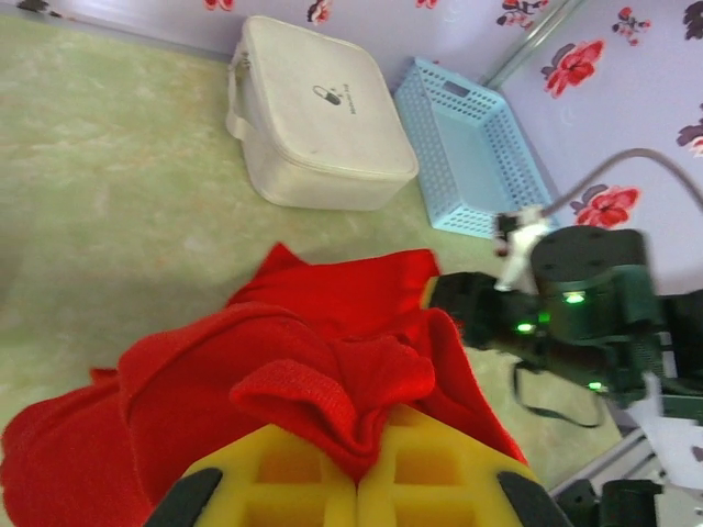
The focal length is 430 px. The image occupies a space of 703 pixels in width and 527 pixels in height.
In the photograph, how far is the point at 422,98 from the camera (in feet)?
2.490

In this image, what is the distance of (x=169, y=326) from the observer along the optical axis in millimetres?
422

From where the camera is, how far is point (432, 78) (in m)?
0.823

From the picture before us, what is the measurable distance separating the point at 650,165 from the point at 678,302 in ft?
1.794

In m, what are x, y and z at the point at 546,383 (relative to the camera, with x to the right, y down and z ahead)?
(0.307, 0.190, 0.677)

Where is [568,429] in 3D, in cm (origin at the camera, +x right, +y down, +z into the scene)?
(33.1, 25.5, 65.4)

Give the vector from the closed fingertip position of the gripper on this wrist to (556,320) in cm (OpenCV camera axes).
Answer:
(13.4, 0.8, 18.7)

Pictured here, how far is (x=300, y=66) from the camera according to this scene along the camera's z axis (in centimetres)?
57.6

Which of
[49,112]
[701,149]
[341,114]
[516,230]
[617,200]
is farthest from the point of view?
[617,200]

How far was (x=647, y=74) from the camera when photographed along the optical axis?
714mm

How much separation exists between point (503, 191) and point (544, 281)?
0.650 m

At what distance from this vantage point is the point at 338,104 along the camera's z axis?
0.582 meters

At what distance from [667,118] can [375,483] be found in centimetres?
86.1

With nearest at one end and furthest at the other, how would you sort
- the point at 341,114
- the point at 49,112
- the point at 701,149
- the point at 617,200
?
the point at 49,112 → the point at 341,114 → the point at 701,149 → the point at 617,200

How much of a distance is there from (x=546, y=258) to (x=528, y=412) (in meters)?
0.429

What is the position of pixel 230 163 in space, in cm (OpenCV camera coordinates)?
(-15.7, -12.9, 55.6)

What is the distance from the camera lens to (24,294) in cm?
37.1

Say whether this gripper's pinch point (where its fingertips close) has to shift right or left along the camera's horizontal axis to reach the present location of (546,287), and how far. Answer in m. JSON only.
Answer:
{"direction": "right", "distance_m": 0.122}

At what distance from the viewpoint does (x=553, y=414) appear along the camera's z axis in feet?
2.111

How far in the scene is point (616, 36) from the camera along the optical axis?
2.449ft

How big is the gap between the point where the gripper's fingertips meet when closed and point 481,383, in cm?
55.7

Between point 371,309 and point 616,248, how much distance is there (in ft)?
0.940

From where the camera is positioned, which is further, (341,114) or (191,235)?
(341,114)

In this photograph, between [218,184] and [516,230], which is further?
[218,184]

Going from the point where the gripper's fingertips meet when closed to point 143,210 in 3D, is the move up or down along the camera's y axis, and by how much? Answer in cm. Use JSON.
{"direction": "up", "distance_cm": 8.7}

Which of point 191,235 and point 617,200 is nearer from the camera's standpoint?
point 191,235

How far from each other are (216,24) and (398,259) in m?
0.436
